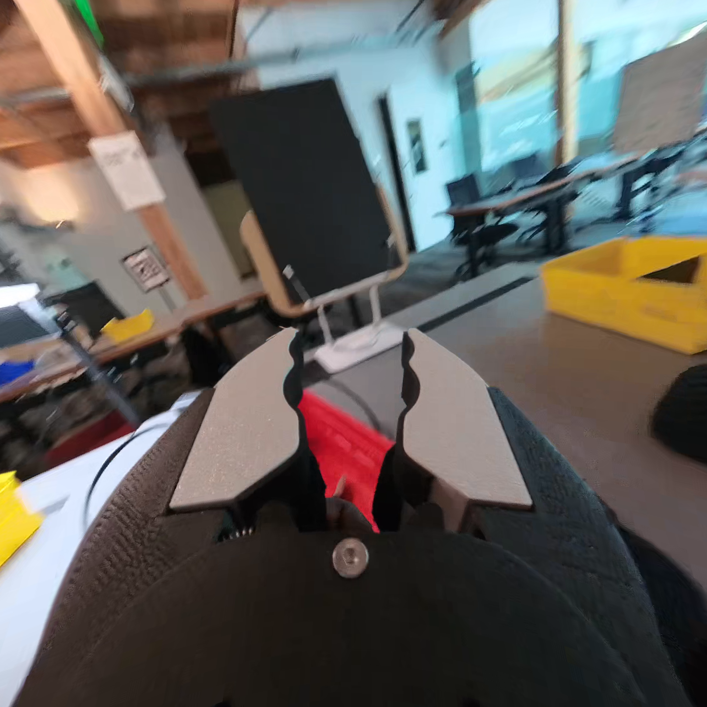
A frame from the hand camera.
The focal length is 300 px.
What is the true 3D distance from the surface at [401, 467] to the yellow bin near [627, 291]?
A: 281 mm B: 2666 mm C: 595 mm D: 1259 mm
Answer:
C
What is the true 3D distance from the red bin near [344, 436] to the white stand near [359, 348]?
A: 390 mm B: 748 mm C: 1435 mm
Answer:
A
What is the true 3D distance from the surface at [361, 626] to the grey table near [535, 367]?
A: 554 mm B: 255 mm
Answer:
A
What is the true 3D distance from the surface at [427, 387] to the surface at [22, 579]?
A: 662 mm B: 1193 mm C: 368 mm D: 204 mm
Answer:
A
What is the true 3D distance from the surface at [429, 379] to the surface at [115, 144]?
A: 3001 mm B: 5355 mm
Answer:
A
